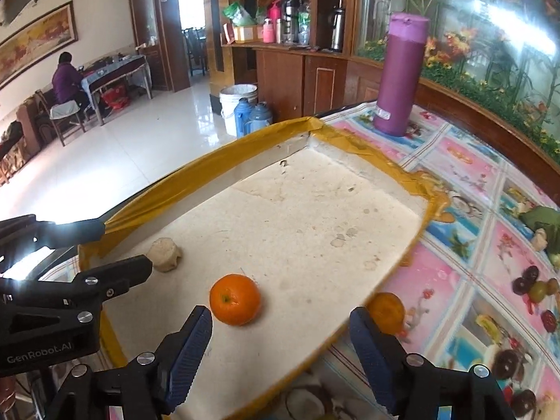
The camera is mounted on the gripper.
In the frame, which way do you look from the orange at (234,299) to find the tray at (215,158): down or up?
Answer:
up
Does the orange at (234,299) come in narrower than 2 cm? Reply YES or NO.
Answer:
NO
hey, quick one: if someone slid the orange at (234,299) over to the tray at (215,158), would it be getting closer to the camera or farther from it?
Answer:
farther
